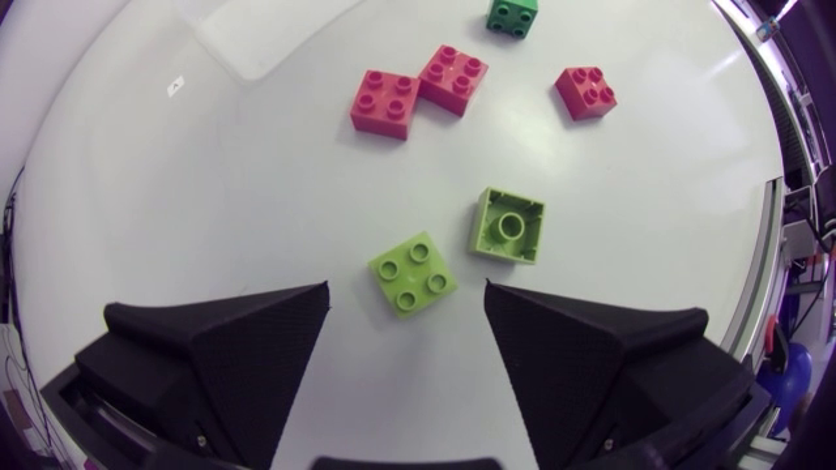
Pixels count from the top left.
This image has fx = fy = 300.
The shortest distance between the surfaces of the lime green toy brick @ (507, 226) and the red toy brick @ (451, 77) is 5 cm.
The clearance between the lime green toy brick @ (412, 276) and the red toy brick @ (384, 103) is 5 cm.
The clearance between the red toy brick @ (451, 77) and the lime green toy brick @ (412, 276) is 7 cm.
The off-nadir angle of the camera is 6°.
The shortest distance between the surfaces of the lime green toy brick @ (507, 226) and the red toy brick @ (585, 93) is 7 cm.
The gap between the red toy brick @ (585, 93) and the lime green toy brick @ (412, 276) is 13 cm.
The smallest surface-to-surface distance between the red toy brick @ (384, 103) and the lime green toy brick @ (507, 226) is 5 cm.
